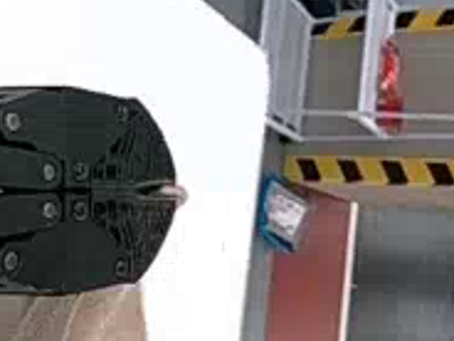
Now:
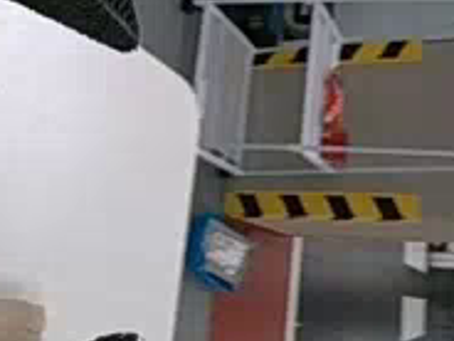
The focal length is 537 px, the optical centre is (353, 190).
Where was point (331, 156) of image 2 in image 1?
[386, 122]
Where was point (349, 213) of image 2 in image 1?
[403, 178]
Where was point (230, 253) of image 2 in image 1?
[290, 214]
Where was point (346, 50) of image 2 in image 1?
[402, 18]
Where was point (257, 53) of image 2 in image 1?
[316, 23]
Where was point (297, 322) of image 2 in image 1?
[352, 285]
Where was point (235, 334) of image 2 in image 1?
[295, 292]
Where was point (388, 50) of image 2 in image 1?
[444, 18]
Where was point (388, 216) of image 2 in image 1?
[442, 181]
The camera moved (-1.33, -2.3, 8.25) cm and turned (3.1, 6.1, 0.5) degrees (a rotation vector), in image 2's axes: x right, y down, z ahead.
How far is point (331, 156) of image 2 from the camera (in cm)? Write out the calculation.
Same point in image 1: (386, 122)
Lens distortion: small
With the camera's turn undone = (386, 122) rotated by (-3.1, -6.1, -0.5) degrees = (328, 151)
Shift in y = 151 − 156 = -5 px, too small to triangulate
Depth ≈ 188.1 cm
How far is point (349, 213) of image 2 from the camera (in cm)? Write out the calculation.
Same point in image 1: (403, 178)
Lens distortion: small
With the camera's turn undone = (403, 178) rotated by (-3.1, -6.1, -0.5) degrees = (346, 207)
Shift in y = 207 − 213 = -6 px, too small to triangulate
Depth ≈ 204.5 cm
